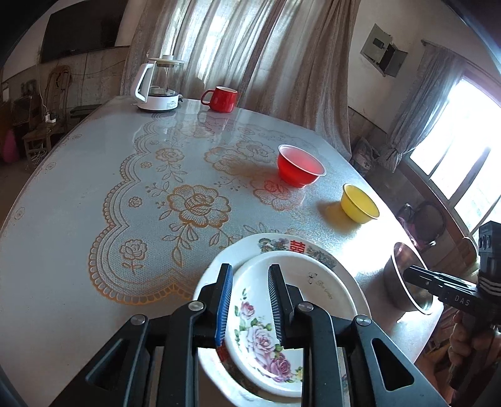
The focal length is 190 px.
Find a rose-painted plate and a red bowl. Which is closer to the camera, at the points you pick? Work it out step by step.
Rose-painted plate: at (274, 368), depth ≈ 13.3 cm
Red bowl: at (300, 168), depth ≈ 34.7 cm
Depths: 13.3 < 34.7
Answer: rose-painted plate
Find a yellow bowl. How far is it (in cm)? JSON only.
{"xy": [350, 202], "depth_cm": 37.0}
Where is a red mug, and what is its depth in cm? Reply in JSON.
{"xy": [223, 99], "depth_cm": 56.9}
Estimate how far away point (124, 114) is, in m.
0.40
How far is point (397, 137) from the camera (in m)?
1.72
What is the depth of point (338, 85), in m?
1.45
